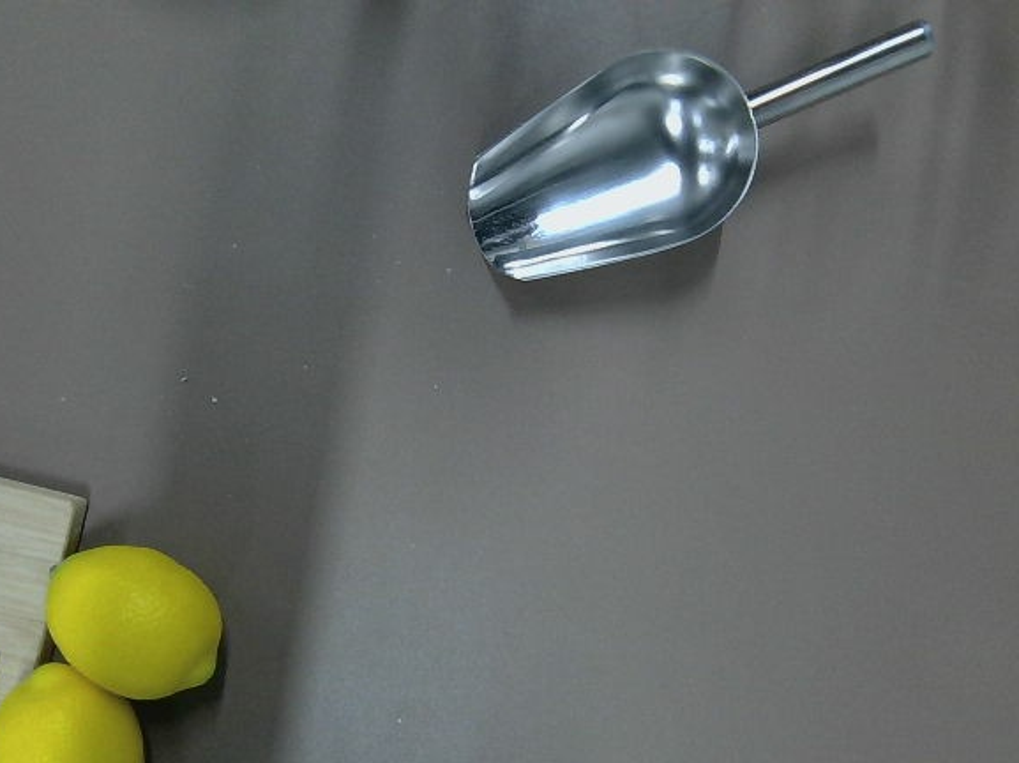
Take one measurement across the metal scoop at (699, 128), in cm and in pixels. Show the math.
True size ~ 8.6 cm
Edge pixels: (653, 51), (741, 198)
Apparent size = sqrt((741 - 653)**2 + (198 - 51)**2) = 171 px
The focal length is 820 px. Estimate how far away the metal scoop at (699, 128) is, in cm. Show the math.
Depth = focal length * true size / apparent size = 820 * 8.6 / 171 = 41.2 cm
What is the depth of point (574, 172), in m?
0.42
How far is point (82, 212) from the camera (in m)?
0.44
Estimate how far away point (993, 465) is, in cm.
45.2
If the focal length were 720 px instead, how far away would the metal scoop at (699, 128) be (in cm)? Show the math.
Depth = focal length * true size / apparent size = 720 * 8.6 / 171 = 36.2 cm
